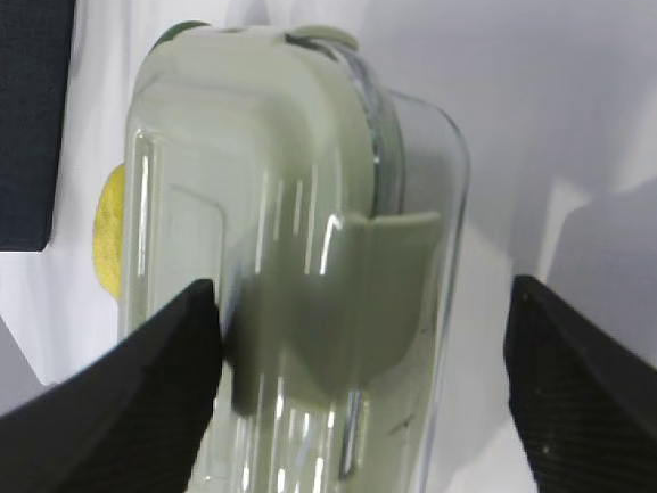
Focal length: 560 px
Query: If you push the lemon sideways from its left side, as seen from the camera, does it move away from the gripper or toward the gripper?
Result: Toward the gripper.
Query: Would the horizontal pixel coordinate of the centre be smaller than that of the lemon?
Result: No.
